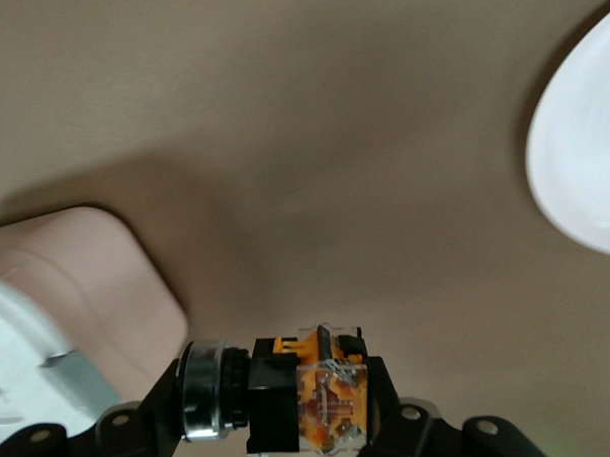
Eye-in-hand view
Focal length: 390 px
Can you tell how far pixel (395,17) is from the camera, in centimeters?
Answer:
24.5 cm
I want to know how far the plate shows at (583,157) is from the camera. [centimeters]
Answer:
25.4 cm
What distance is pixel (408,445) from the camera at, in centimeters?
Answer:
9.5 cm
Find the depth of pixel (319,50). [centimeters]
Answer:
26.6 cm
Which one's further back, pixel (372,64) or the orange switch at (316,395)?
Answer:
pixel (372,64)
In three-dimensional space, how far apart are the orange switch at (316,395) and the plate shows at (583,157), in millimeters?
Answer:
239 mm
